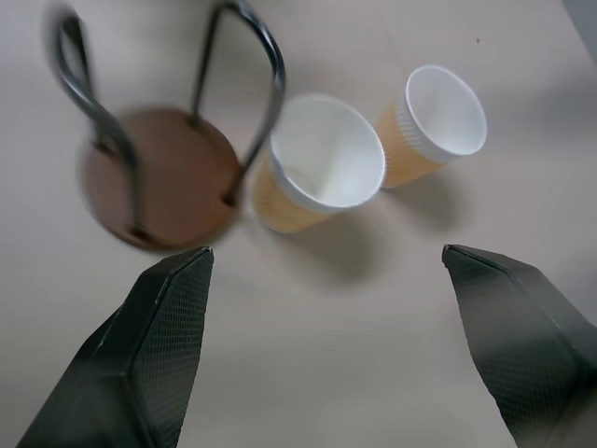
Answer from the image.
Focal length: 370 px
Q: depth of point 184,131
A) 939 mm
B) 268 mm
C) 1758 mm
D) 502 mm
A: B
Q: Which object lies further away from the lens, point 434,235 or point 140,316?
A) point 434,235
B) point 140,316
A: A
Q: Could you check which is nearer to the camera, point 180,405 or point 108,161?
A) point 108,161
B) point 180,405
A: B
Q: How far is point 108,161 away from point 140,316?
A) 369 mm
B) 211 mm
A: B
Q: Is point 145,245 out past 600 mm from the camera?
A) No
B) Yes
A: A
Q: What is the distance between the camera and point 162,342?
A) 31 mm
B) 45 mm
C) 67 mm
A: C
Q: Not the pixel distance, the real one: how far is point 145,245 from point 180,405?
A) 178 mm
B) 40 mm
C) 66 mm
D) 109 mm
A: A
